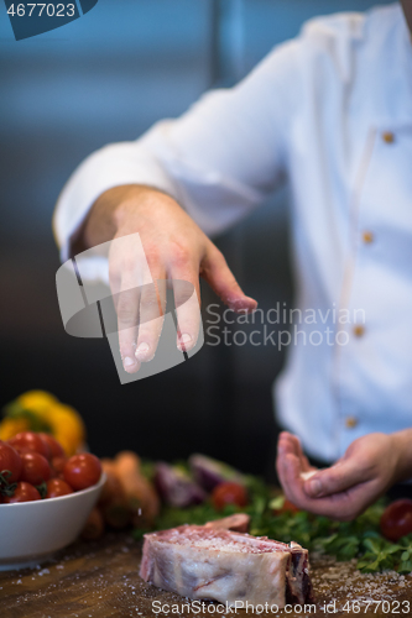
(1) How much does the cherry tomato at pixel (30, 443) measure along its longest side? [inches] Number only.
Solution: 1.7
(2) Can you estimate how far the cherry tomato at pixel (30, 443) is from the raw steak at pixel (225, 566)? [inches] Number only.
Solution: 10.1
(3) distance from camera to the cherry tomato at pixel (30, 443)? [inches] Number only.
Solution: 36.4
